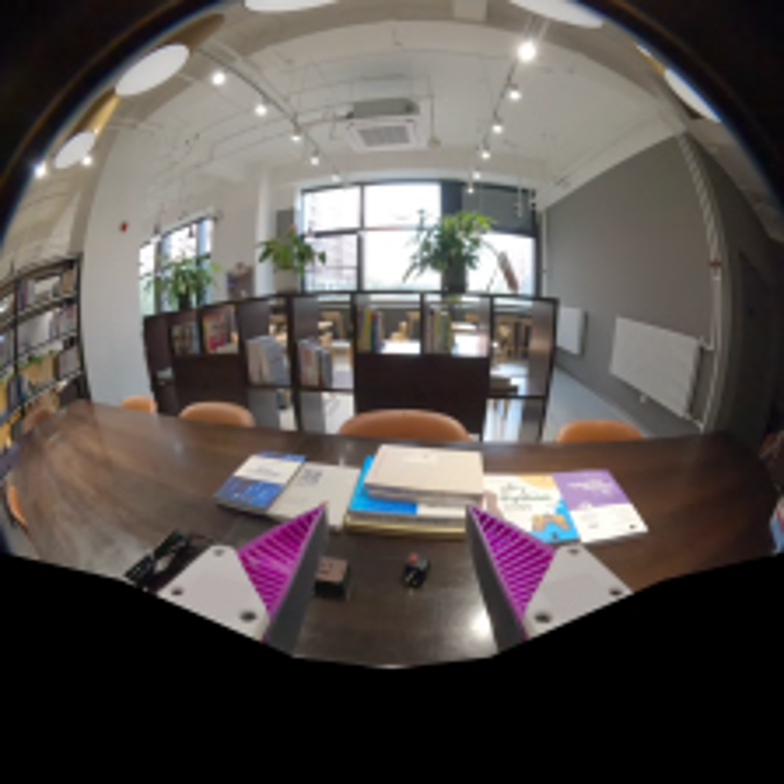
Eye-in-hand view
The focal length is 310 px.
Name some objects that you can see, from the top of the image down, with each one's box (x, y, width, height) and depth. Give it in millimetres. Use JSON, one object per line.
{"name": "green potted plant", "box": [402, 210, 95, 84], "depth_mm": 1550}
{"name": "green potted plant", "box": [147, 256, 73, 56], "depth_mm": 1806}
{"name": "black bookshelf", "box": [144, 290, 412, 151], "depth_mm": 1711}
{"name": "white radiator", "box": [556, 304, 28, 50], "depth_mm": 4330}
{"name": "orange chair", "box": [119, 396, 39, 17], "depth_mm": 1205}
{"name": "orange chair", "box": [178, 402, 78, 25], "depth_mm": 1094}
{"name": "orange chair", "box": [340, 410, 129, 31], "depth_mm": 1030}
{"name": "orange chair", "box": [556, 420, 88, 24], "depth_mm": 939}
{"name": "beige book", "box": [364, 444, 119, 60], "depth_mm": 628}
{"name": "blue book", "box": [214, 452, 90, 62], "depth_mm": 683}
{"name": "blue book", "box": [350, 455, 116, 67], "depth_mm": 582}
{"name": "white book", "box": [266, 462, 94, 70], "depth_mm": 692}
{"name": "purple book", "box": [553, 469, 95, 77], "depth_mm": 532}
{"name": "small black red object", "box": [402, 553, 28, 35], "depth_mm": 440}
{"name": "small black box", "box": [315, 556, 35, 42], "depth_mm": 411}

